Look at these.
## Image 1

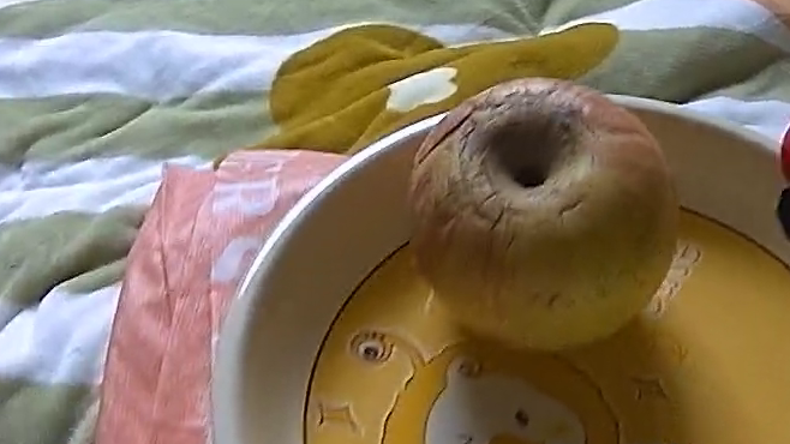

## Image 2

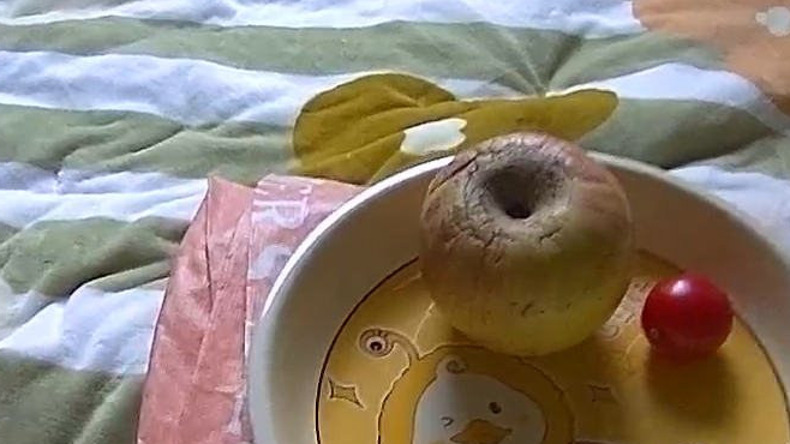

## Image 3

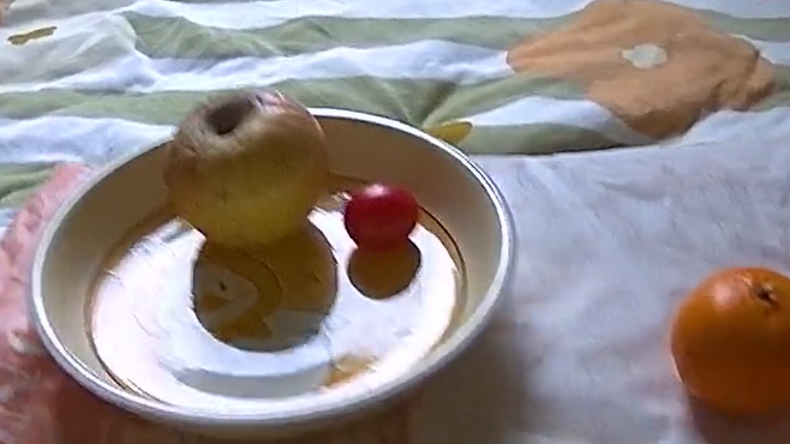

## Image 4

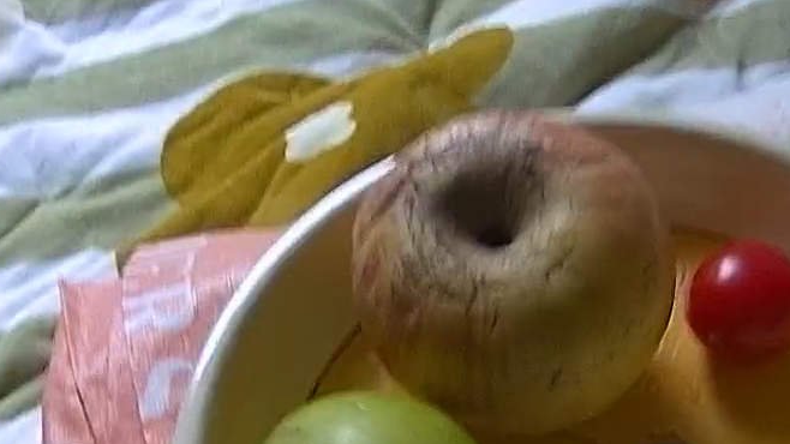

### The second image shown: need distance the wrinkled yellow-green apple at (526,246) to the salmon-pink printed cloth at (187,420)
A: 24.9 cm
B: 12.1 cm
B

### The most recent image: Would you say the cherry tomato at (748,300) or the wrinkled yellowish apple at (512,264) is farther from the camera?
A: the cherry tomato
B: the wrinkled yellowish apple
A

